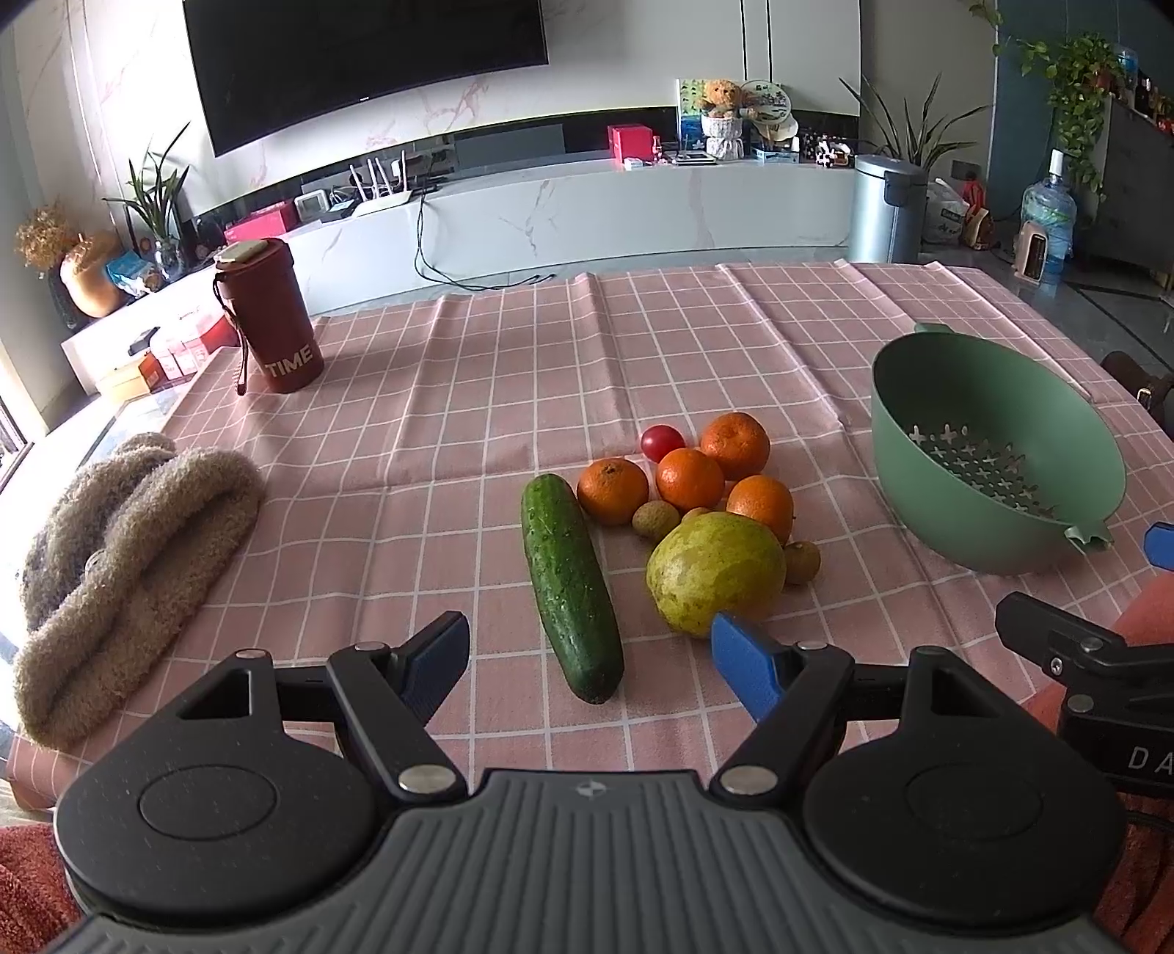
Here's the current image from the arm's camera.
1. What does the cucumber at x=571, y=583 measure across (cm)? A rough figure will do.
4
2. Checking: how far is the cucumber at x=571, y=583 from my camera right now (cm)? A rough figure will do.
27
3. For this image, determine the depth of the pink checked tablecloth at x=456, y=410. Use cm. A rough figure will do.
45
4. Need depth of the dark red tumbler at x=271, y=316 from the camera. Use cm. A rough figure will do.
45
